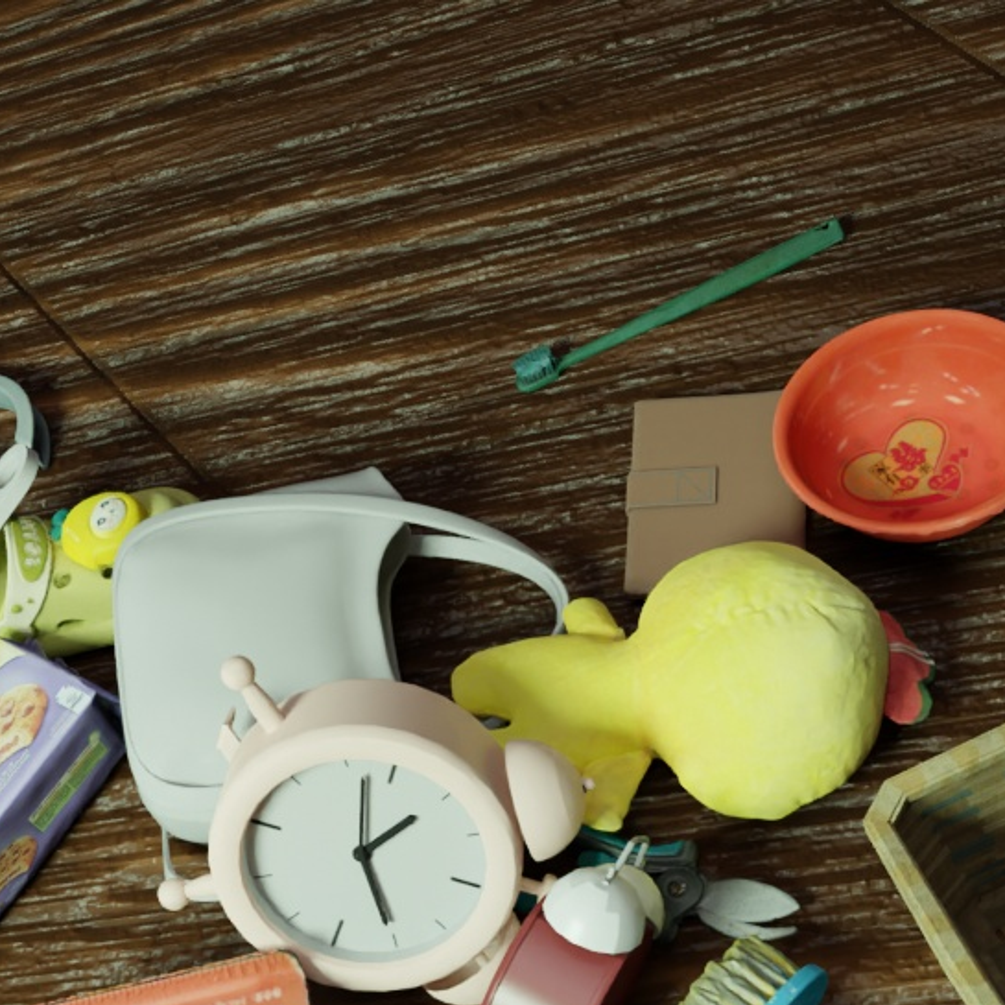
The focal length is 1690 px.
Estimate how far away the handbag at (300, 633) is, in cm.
83.1
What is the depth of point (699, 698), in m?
0.701
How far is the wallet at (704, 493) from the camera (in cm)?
84.2
